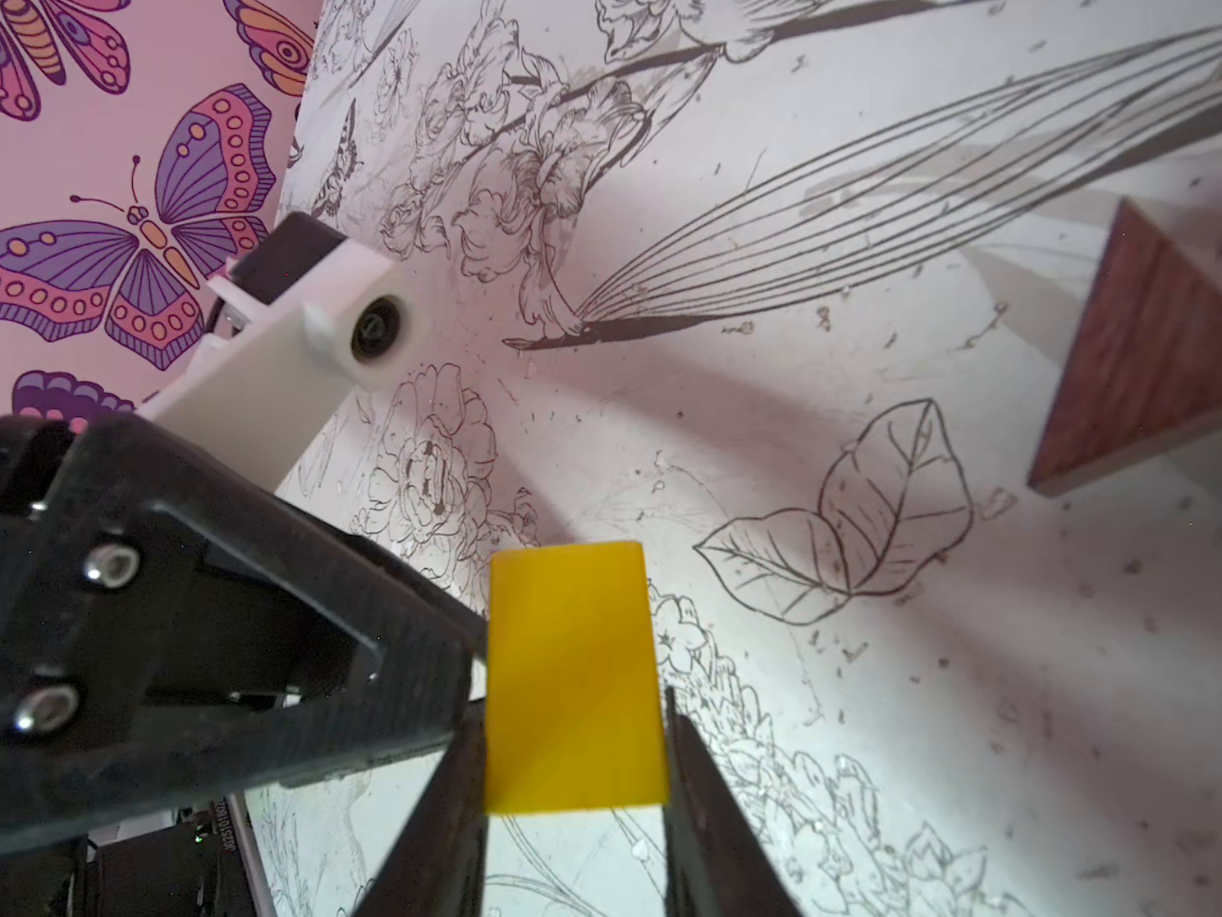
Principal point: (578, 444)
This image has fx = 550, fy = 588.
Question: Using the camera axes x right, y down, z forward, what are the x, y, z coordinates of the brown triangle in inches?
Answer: (3.2, -0.3, 2.9)

